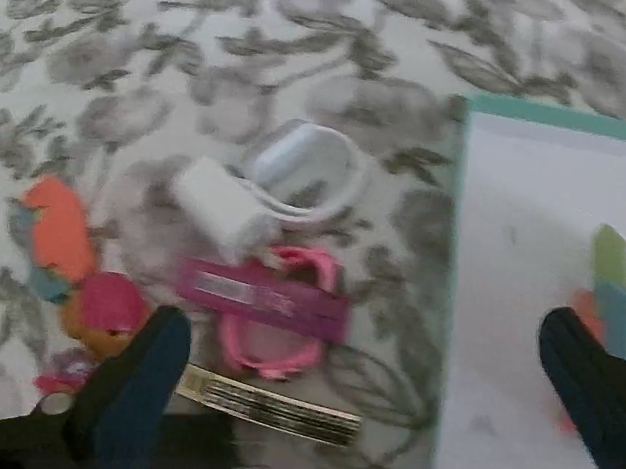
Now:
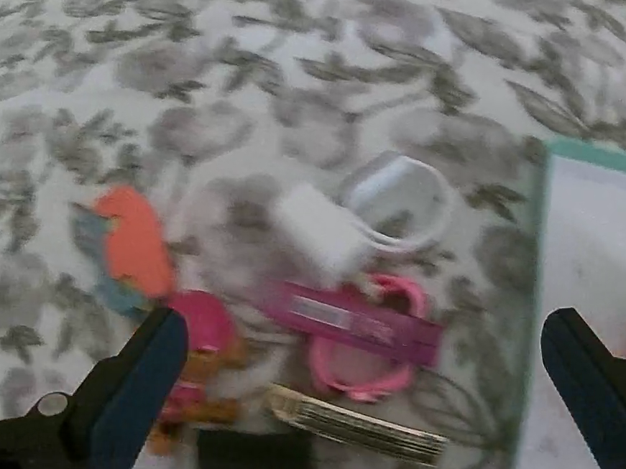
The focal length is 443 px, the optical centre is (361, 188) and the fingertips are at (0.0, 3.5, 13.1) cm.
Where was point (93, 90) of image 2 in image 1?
[28, 88]
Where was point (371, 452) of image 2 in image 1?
[288, 434]
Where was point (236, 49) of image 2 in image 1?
[156, 33]
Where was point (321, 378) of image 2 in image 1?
[233, 356]
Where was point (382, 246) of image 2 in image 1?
[287, 217]
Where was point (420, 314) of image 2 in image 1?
[328, 286]
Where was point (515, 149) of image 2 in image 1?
[438, 109]
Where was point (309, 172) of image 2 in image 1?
[224, 148]
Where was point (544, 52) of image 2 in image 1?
[472, 10]
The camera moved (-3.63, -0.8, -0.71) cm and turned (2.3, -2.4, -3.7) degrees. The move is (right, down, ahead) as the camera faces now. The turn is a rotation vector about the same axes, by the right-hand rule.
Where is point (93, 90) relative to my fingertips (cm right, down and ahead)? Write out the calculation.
Same point in image 1: (28, 88)
Lens distortion: too large to triangulate
Estimated depth ≈ 27.6 cm
Right of the camera ≈ -19.7 cm
Down from the camera ≈ -7.2 cm
From the fingertips = (right, down, depth) − fingertips = (-19.7, -7.2, 27.6) − (0.0, 3.5, 13.1) = (-19.7, -10.7, 14.5) cm
If I closed now, would that point be between the fingertips? no
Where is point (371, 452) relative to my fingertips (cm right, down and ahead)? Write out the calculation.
Same point in image 1: (288, 434)
Lens distortion: too large to triangulate
Estimated depth ≈ 17.8 cm
Right of the camera ≈ 0.4 cm
Down from the camera ≈ 12.2 cm
From the fingertips = (right, down, depth) − fingertips = (0.4, 12.2, 17.8) − (0.0, 3.5, 13.1) = (0.4, 8.7, 4.7) cm
If I closed now, would that point be between the fingertips? no
